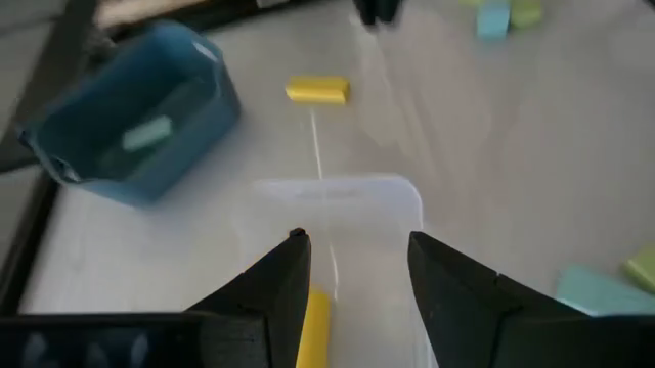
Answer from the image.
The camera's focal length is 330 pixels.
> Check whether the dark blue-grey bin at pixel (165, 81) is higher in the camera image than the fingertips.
yes
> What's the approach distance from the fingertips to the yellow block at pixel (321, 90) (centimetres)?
30 centimetres
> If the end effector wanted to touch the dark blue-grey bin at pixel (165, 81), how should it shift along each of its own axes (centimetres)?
left: 23 centimetres, up: 4 centimetres, forward: 36 centimetres
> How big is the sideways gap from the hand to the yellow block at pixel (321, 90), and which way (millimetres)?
left: 21 millimetres
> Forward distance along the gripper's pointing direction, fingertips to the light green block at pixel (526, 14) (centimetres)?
33 centimetres
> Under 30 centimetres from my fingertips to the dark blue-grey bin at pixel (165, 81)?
no
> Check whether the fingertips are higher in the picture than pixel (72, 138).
no
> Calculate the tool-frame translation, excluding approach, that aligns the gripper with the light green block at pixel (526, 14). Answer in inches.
right: 8 inches, up: 4 inches
